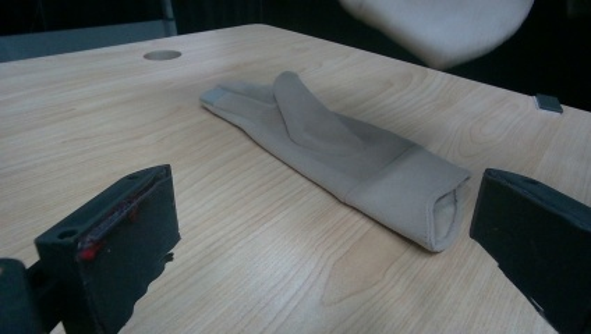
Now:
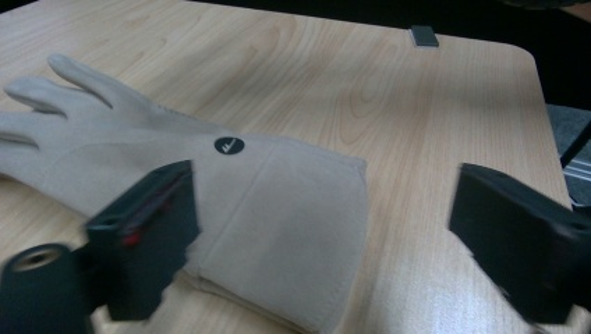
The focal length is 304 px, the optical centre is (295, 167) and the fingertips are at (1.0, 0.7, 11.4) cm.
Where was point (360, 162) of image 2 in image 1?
[466, 174]
